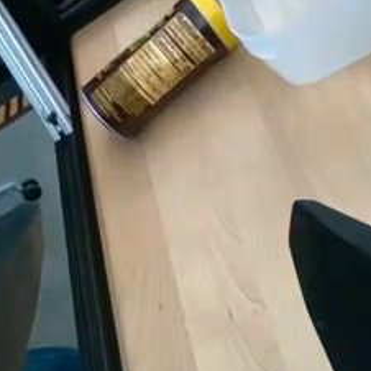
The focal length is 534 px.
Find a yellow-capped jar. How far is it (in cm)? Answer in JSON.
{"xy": [157, 63], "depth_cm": 35.0}
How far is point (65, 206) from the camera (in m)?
0.399
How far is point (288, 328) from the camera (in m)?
0.271
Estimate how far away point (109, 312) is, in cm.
34.1
